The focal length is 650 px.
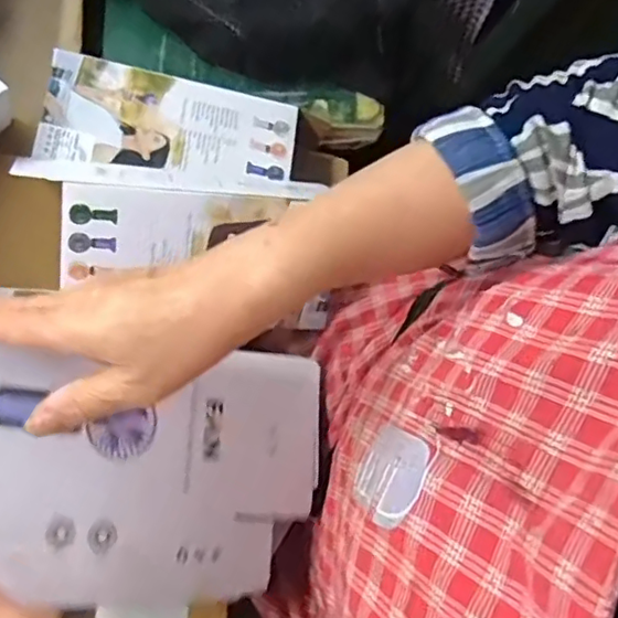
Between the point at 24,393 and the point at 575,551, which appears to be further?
the point at 24,393

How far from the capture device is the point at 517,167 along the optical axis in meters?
0.317

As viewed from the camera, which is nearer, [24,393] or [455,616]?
[455,616]

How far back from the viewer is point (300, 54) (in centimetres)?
51.5

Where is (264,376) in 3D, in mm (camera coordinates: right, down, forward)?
(-32, 46, 447)

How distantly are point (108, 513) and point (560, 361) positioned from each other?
0.248 metres

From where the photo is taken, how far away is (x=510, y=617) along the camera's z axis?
0.246 m

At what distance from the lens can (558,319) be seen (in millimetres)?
281

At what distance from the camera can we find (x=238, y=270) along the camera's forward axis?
29.1 cm

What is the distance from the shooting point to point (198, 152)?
473 millimetres

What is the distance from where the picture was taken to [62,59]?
1.470 ft

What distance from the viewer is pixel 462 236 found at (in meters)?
0.327

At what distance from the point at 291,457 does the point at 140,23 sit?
39.5 centimetres

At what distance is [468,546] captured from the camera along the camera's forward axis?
0.883 ft

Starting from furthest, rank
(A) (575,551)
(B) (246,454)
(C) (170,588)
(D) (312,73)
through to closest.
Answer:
1. (D) (312,73)
2. (B) (246,454)
3. (C) (170,588)
4. (A) (575,551)

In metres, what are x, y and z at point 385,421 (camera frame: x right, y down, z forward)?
(0.039, 0.059, 0.352)

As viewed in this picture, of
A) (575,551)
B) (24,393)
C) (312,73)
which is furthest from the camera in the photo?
(312,73)

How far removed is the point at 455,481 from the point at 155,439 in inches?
7.28

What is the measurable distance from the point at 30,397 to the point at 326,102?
0.345 m

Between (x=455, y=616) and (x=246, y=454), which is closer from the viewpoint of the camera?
(x=455, y=616)

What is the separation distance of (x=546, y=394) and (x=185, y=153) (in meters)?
0.309

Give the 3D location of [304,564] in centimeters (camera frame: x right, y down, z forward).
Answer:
(-0.6, 18.6, 48.6)

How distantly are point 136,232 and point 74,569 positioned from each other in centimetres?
20.2
